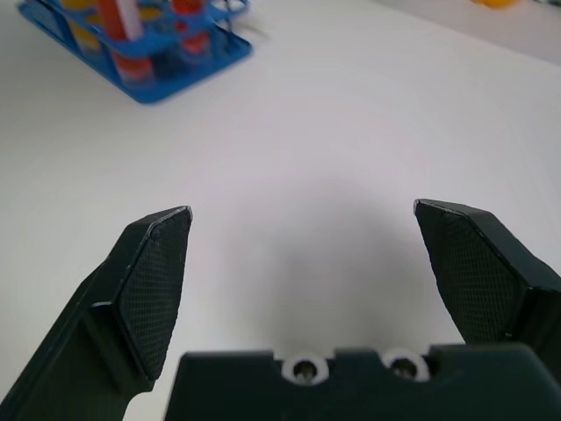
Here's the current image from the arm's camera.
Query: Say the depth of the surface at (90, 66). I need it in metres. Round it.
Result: Its depth is about 0.31 m.
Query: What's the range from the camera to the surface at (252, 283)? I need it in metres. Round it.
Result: 0.17 m from the camera.
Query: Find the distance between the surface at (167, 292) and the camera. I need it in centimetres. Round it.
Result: The camera is 8 cm from the surface at (167, 292).
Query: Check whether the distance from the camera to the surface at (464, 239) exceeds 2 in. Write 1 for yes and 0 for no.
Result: 1
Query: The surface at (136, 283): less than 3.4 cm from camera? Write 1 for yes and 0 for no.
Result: 0
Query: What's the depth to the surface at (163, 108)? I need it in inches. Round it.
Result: Looks like 11 in.
